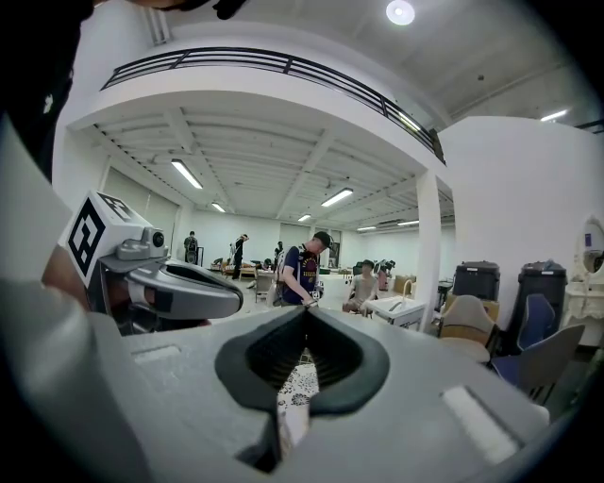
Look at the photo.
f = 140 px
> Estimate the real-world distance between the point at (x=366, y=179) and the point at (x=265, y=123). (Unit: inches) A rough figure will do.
83 inches
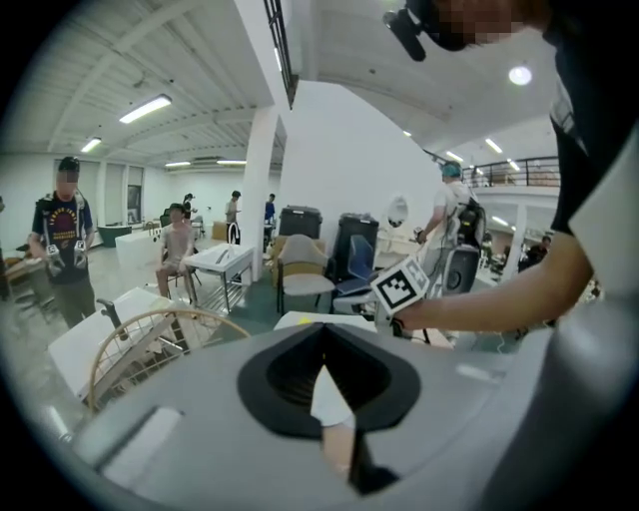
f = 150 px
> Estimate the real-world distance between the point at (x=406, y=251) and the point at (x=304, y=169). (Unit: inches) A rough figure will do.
92 inches
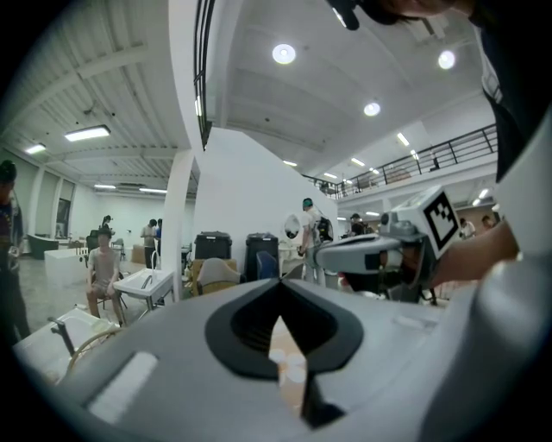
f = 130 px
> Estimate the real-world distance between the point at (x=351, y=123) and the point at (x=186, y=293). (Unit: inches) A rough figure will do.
311 inches
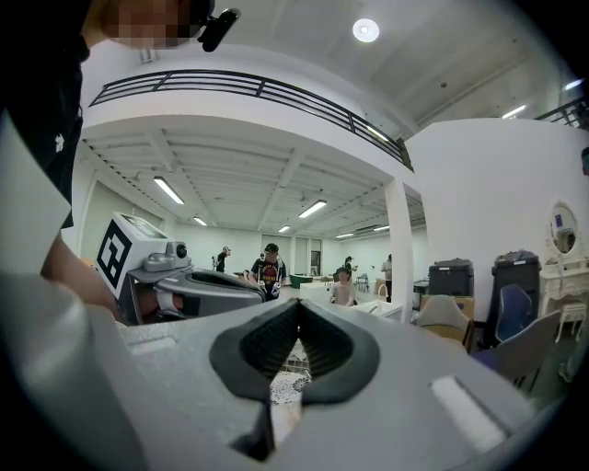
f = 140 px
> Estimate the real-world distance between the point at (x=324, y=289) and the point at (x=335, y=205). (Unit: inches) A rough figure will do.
100 inches
